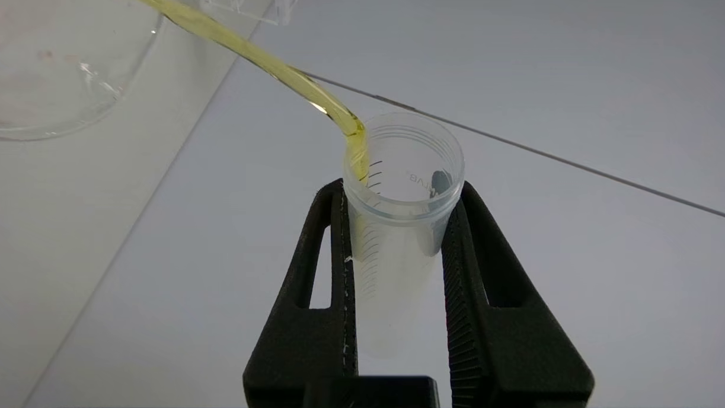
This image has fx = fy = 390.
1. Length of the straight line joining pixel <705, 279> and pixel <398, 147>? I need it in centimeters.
~37.3 centimeters
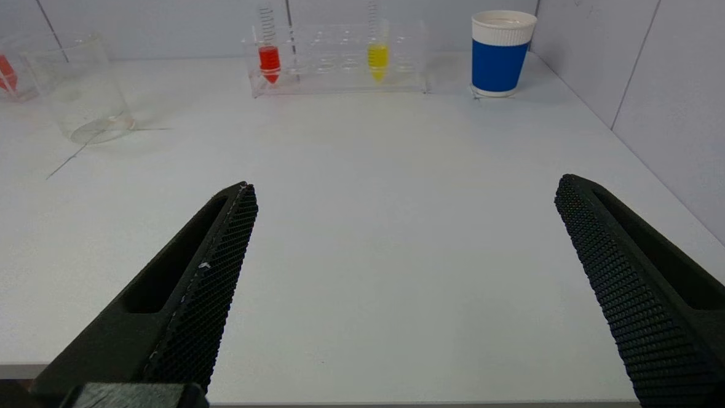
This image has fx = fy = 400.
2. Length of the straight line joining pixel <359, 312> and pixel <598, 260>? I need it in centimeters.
~18.4 centimeters
